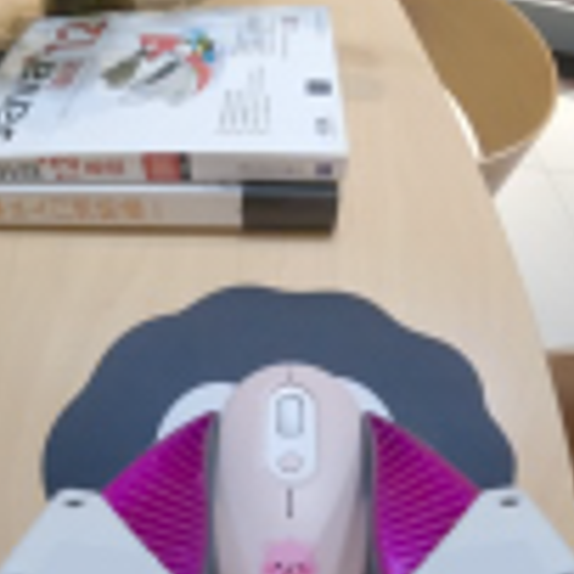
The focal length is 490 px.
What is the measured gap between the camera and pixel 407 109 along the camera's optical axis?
1.232 ft

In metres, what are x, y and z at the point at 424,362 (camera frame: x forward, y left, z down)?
(0.249, -0.072, 0.041)

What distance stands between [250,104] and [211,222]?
0.254ft

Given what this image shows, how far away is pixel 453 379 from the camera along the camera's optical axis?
0.244m

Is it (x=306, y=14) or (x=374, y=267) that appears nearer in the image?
(x=374, y=267)

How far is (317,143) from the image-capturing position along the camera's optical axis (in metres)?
0.269

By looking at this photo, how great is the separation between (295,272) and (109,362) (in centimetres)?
11.6

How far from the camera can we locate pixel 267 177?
10.77 inches

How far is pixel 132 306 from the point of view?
268 millimetres

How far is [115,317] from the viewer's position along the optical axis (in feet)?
0.864

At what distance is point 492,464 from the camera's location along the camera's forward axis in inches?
8.56

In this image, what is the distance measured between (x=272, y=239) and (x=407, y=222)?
0.287 feet

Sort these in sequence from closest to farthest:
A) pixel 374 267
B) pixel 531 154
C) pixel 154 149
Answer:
pixel 154 149 → pixel 374 267 → pixel 531 154

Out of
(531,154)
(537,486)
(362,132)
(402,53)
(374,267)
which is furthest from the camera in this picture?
(531,154)

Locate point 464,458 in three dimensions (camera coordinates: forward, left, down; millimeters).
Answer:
(220, -86, 86)

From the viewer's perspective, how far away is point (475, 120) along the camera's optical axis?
60.5 cm

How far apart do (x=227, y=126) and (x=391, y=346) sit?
0.507 feet

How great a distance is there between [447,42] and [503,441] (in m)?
0.610

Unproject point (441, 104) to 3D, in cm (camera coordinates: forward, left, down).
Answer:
(38.3, -13.2, -15.2)

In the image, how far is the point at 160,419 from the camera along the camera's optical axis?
0.231 m

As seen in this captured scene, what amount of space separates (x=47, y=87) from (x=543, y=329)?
1.192m

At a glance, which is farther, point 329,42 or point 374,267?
point 329,42
